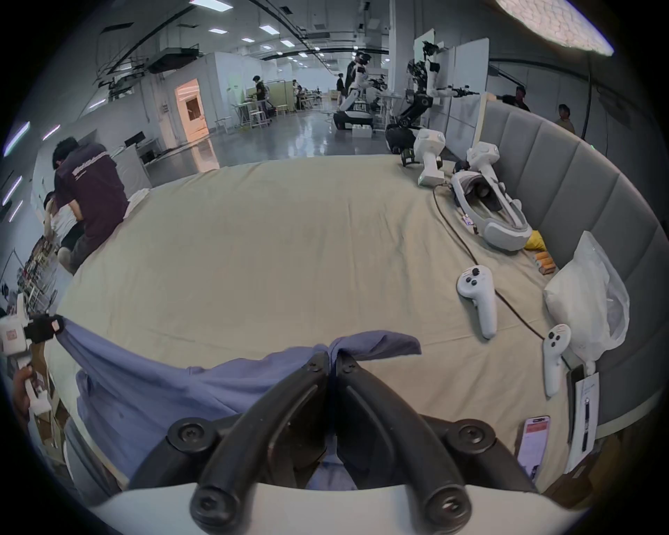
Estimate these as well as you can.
Operator: Pick the nearer of the spot at pixel (445, 322) and the spot at pixel (314, 191). Answer in a sentence.
Robot: Depth-wise, of the spot at pixel (445, 322) and the spot at pixel (314, 191), the nearer is the spot at pixel (445, 322).
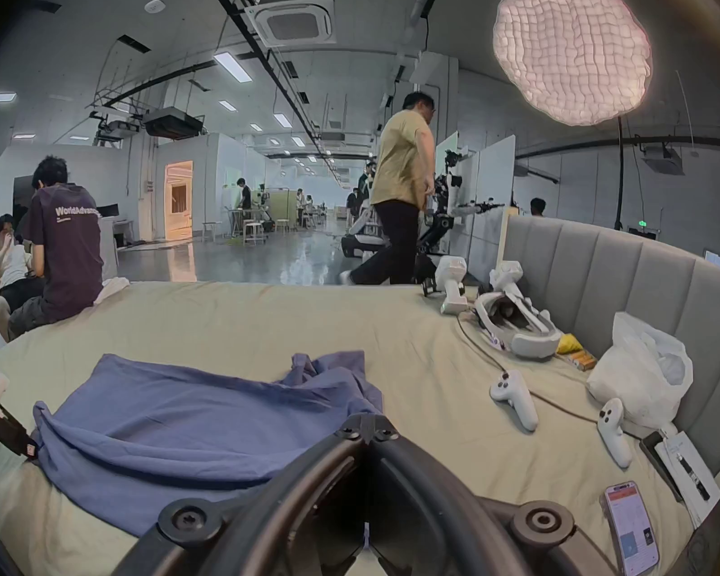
Operator: Pick the nearer of the spot at pixel (420, 279) and the spot at pixel (528, 125). Answer in a sentence.
Robot: Depth-wise, of the spot at pixel (420, 279) and the spot at pixel (528, 125), the nearer is the spot at pixel (420, 279).
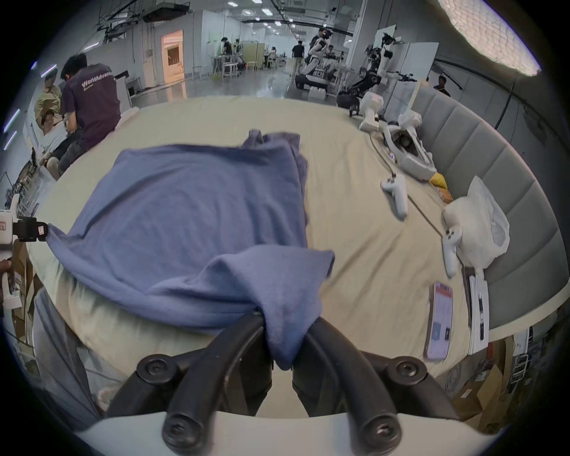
Operator: Pick the nearer of the spot at pixel (340, 321) and the spot at pixel (402, 284). Answer in a sentence.
Robot: Depth-wise, of the spot at pixel (340, 321) and the spot at pixel (402, 284), the nearer is the spot at pixel (340, 321).
